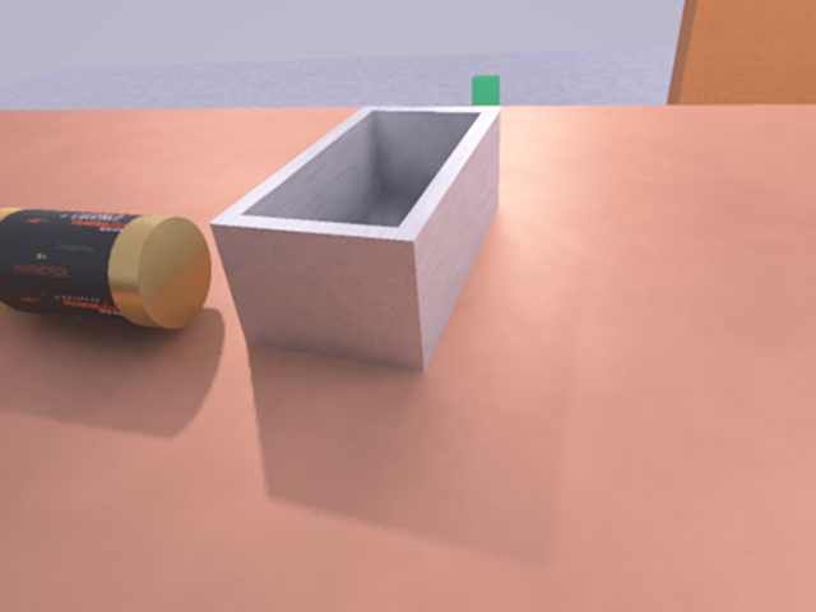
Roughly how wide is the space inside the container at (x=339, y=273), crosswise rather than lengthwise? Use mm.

69 mm

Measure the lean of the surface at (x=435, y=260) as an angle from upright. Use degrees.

0°

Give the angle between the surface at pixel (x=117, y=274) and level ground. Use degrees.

62°

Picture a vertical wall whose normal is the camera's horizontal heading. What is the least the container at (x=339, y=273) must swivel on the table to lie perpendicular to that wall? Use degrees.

21°

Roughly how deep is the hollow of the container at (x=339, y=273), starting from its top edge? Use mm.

53 mm

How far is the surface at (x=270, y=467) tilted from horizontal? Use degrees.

0°

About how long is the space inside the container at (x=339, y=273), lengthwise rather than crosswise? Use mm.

149 mm

